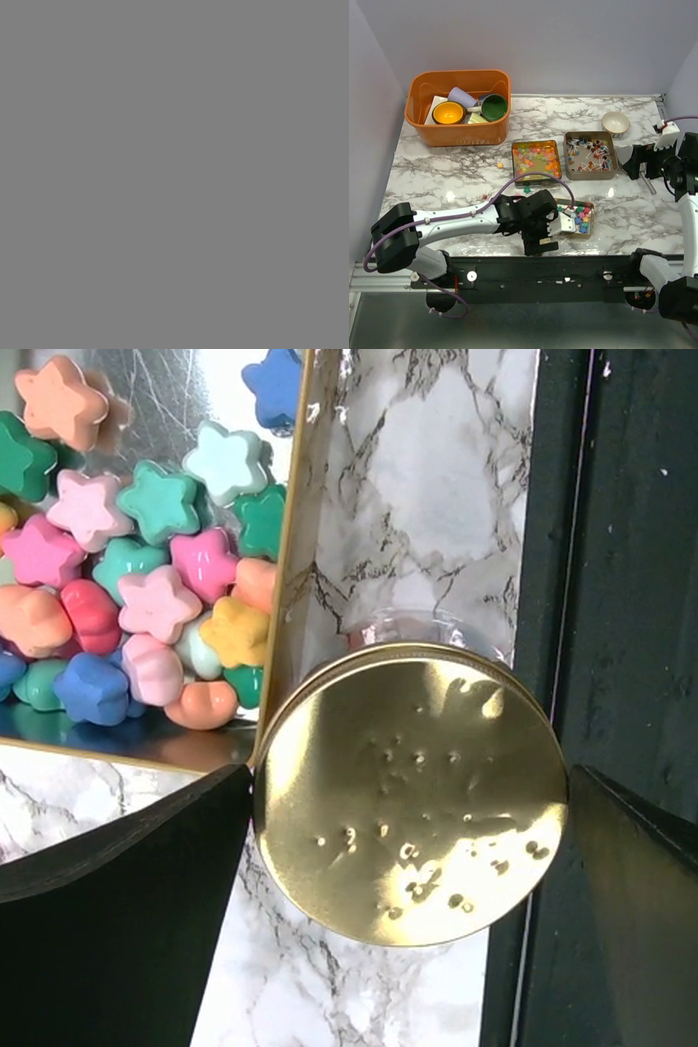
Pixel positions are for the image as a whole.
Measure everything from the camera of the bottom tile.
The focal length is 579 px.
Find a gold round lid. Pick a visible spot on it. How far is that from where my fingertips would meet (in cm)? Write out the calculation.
Where the fingertips would meet: at (405, 779), depth ~ 14.9 cm
Gold round lid: at (412, 793), depth ~ 14.7 cm
Ahead = object depth - fingertip depth = 14.7 - 14.9 = -0.2 cm
Right of the fingertips ~ 0.2 cm
Down from the fingertips ~ 0.3 cm
Straight-line distance = sqrt(ahead**2 + right**2 + down**2) = sqrt((-0.2)**2 + 0.2**2 + 0.3**2) = 0.4 cm
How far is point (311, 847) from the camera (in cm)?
15.1
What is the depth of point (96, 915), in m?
0.08
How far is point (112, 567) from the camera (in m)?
0.18
